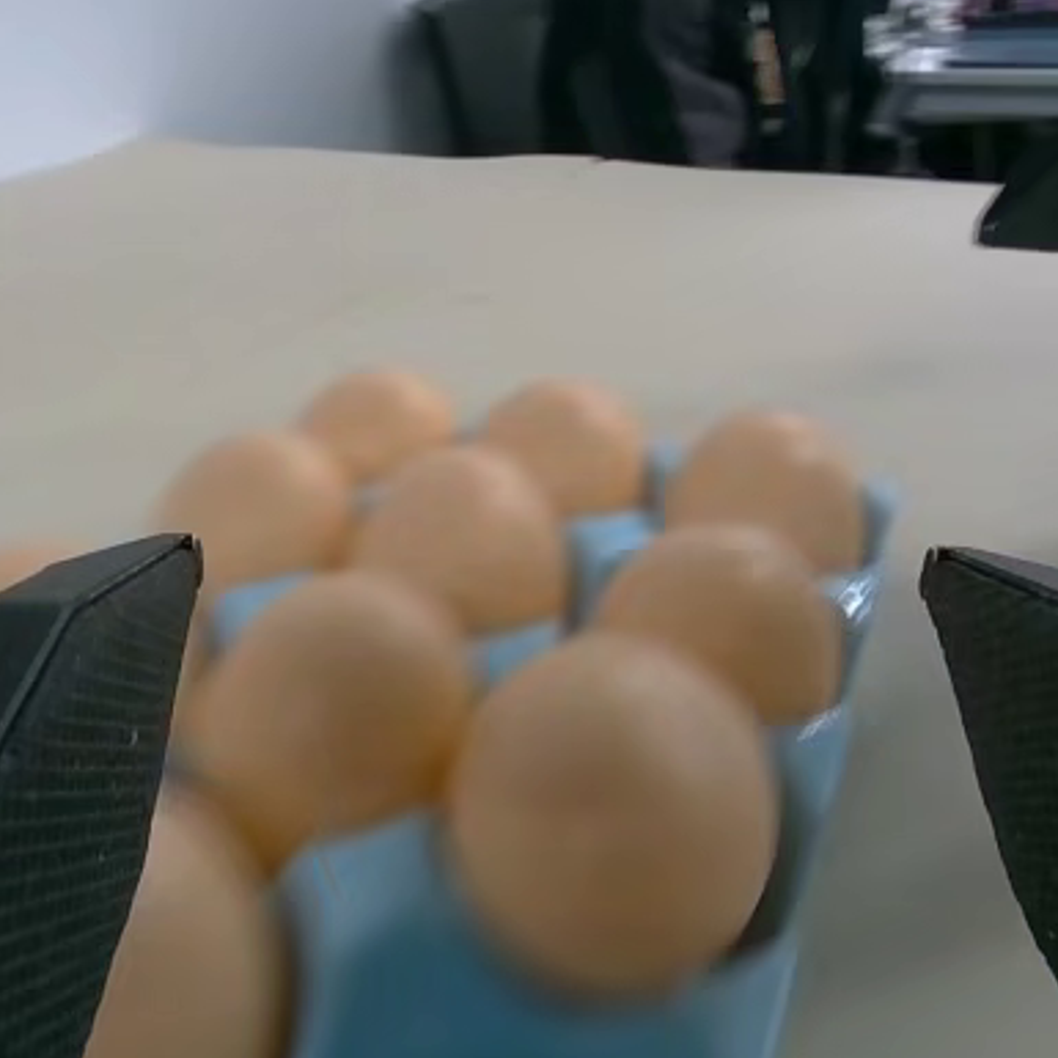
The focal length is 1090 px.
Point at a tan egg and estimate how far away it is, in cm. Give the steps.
Position in the image: (614, 814)
Edge pixels: (456, 768), (771, 868)
Size in pixels = √((771 - 456)² + (868 - 768)²) = 330 px
Physical size ≈ 4.1 cm
Distance from the camera = focal length × physical size / size in pixels = 1090 × 4.1 / 330 = 13.5 cm
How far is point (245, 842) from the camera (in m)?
0.14
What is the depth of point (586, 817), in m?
0.13
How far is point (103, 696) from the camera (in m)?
0.08
